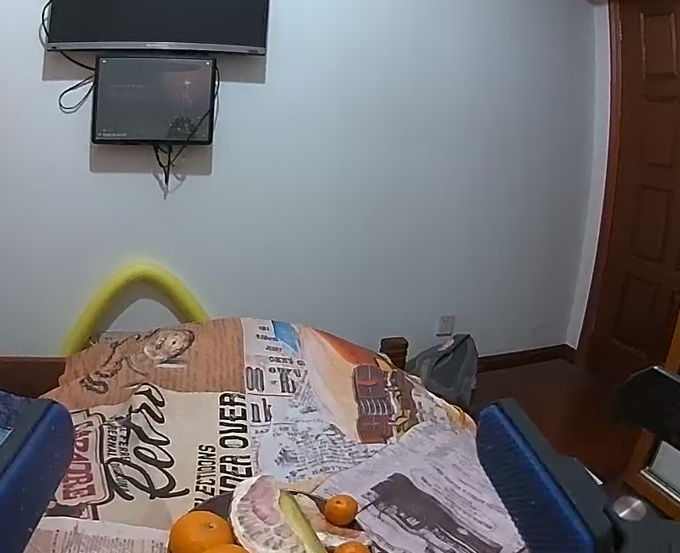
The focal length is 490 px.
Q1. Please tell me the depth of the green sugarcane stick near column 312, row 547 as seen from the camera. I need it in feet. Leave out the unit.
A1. 1.3

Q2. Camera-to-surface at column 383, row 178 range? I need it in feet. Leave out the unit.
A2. 6.0

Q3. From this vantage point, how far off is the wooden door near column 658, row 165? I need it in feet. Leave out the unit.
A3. 6.1

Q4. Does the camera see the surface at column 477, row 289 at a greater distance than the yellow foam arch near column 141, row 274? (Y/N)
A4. Y

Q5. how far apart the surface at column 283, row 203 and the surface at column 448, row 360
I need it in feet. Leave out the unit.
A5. 2.8

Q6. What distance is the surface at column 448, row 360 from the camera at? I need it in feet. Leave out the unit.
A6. 5.9

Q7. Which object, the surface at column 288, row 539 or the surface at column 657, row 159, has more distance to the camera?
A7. surface at column 657, row 159

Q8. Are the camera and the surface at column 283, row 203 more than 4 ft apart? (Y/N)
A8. Y

